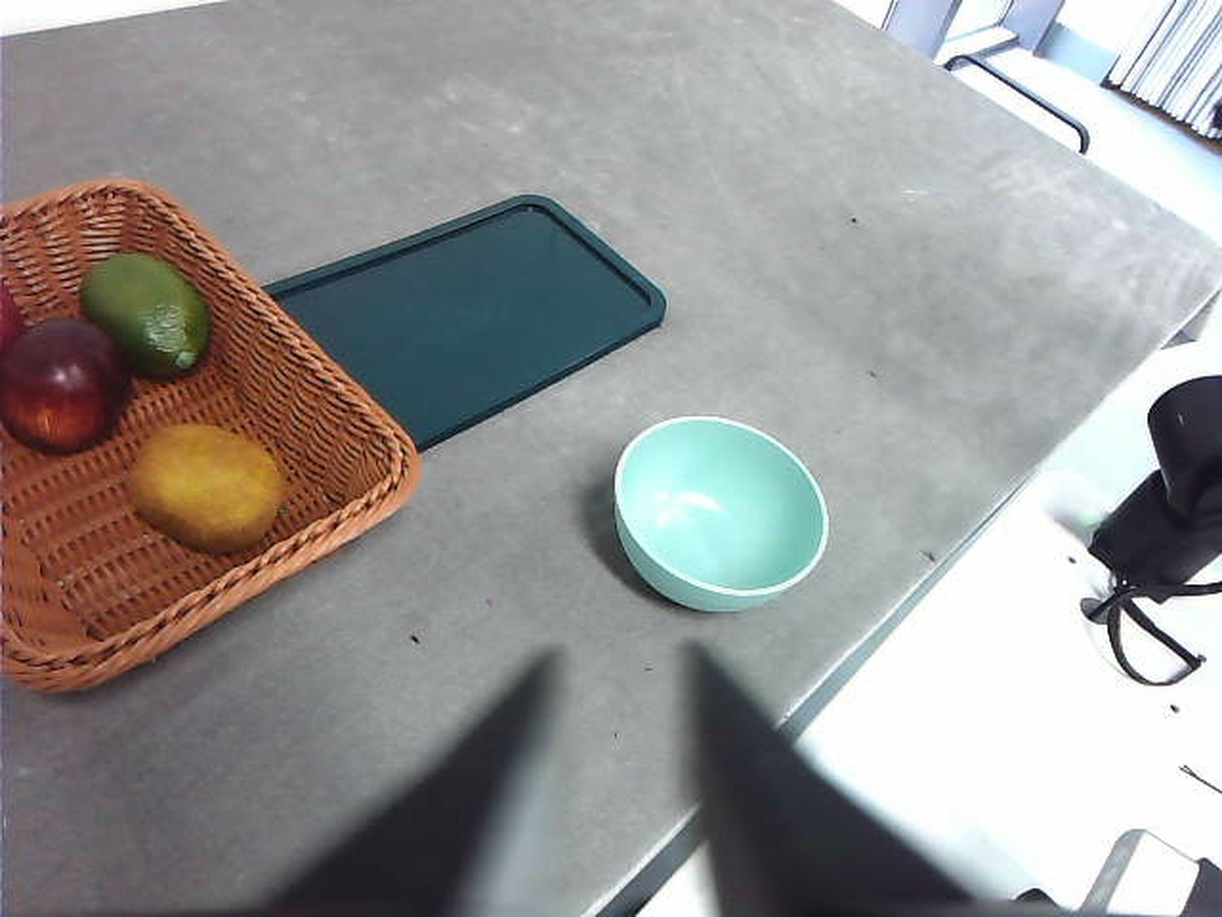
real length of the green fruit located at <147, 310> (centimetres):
7.4
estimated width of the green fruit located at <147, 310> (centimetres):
5.0
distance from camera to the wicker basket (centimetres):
47.6
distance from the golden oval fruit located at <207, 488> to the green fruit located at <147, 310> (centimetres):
12.1
